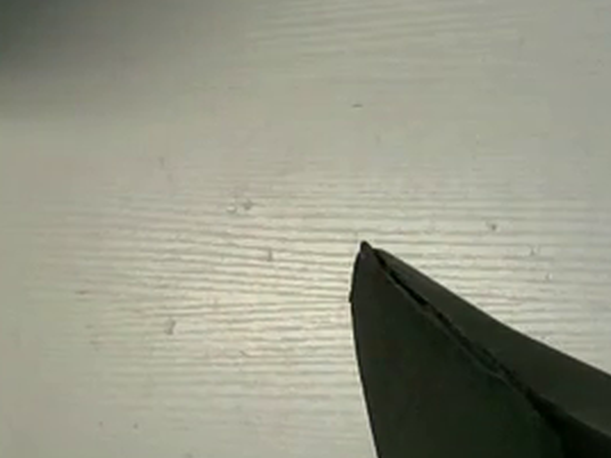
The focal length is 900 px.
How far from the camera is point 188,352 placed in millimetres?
342

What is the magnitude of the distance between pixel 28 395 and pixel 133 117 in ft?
0.40

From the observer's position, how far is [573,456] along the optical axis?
0.261ft

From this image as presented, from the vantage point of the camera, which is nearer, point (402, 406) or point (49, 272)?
point (402, 406)

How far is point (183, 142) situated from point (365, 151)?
0.07 m

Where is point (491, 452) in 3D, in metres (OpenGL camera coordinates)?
(0.018, -0.023, -0.097)

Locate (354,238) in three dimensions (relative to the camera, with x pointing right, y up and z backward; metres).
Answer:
(0.017, -0.003, -0.343)

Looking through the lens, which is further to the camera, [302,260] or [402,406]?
[302,260]

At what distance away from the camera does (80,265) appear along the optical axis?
1.173ft

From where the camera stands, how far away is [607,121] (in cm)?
33.9

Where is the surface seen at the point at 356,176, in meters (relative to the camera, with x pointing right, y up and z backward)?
(0.018, 0.020, -0.349)

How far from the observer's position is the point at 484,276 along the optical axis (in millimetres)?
332

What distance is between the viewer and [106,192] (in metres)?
0.36

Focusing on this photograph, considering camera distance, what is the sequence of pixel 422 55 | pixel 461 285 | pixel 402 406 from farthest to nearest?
pixel 422 55
pixel 461 285
pixel 402 406

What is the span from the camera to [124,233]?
0.36 m

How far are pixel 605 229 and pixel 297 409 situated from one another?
124 millimetres

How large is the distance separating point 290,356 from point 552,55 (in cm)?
14.8

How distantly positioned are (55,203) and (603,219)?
0.21 m

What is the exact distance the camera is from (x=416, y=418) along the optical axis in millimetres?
121

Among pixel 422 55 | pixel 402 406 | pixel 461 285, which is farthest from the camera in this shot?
pixel 422 55

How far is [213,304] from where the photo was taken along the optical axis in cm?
34.5

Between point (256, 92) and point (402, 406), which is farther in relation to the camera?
point (256, 92)

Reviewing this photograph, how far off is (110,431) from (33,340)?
5.0 centimetres
